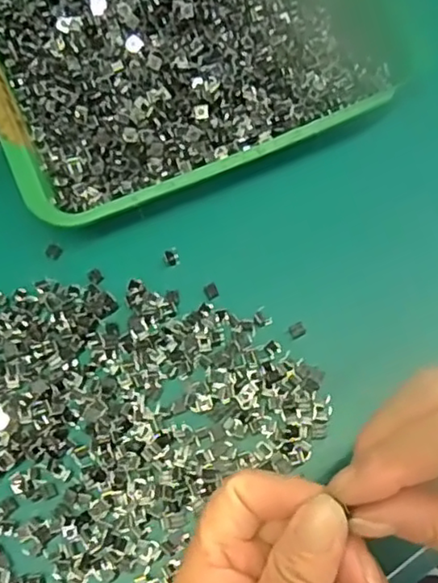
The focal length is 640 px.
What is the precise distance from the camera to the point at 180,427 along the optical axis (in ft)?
0.947

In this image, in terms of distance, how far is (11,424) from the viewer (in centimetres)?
29.4

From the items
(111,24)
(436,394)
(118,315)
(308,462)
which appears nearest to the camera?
(436,394)

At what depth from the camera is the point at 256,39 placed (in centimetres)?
34.7

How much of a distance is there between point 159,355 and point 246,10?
188mm

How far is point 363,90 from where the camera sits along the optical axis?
345mm

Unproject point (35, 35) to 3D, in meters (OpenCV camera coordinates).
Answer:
(-0.093, -0.129, 0.352)

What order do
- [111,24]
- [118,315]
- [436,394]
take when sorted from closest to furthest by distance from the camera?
1. [436,394]
2. [118,315]
3. [111,24]

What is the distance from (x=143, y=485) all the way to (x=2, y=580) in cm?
7.2

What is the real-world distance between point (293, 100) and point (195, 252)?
0.310ft

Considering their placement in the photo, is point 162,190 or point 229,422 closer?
point 229,422

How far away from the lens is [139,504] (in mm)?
276

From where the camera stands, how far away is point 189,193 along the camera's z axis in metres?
0.323

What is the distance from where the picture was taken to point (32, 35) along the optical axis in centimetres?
35.2

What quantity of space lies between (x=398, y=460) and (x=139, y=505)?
13.2 cm

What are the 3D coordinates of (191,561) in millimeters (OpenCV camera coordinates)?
(-10, 95, 215)

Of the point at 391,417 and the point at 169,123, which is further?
the point at 169,123

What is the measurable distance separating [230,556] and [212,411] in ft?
0.280

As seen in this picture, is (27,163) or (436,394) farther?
(27,163)

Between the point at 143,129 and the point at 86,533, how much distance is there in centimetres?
19.6

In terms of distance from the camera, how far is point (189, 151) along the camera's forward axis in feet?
1.085

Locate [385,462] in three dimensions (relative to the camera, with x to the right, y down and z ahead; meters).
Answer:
(0.053, 0.054, 0.193)

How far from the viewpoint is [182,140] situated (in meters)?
0.332
